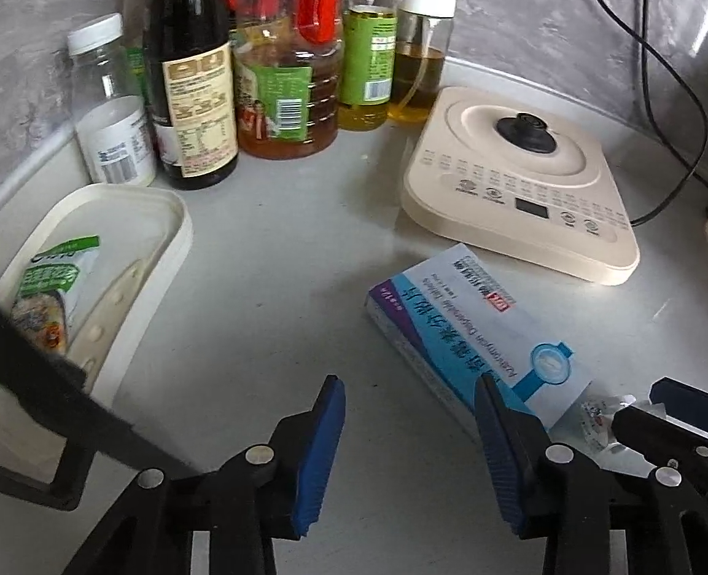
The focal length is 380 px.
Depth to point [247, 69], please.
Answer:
About 224 millimeters.
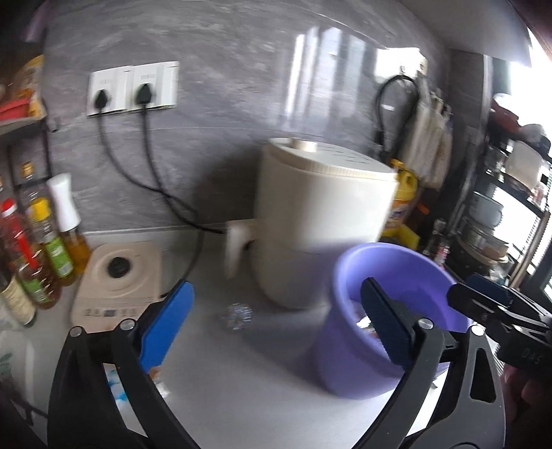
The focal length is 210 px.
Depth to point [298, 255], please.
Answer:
About 288 millimeters.
